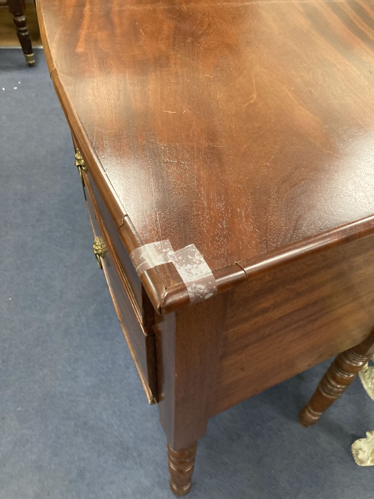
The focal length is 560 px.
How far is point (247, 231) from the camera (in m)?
0.66
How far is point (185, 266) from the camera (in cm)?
61.9
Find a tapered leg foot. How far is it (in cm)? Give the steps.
Location: (181, 469)
Edges: (179, 495), (183, 448)
Size in the image = √((183 − 179)² + (495 − 448)²) = 47 px
Physical size ≈ 8.5 cm
Distance = focal length × physical size ÷ size in the image = 560 × 8.5 ÷ 47 = 101.3 cm
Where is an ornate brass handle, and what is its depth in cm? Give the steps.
Location: (80, 165)
Edges: (77, 149), (84, 186)
Size in the image = √((84 − 77)² + (186 − 149)²) = 38 px
Physical size ≈ 6.5 cm
Distance = focal length × physical size ÷ size in the image = 560 × 6.5 ÷ 38 = 95.8 cm
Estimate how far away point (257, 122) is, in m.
0.78
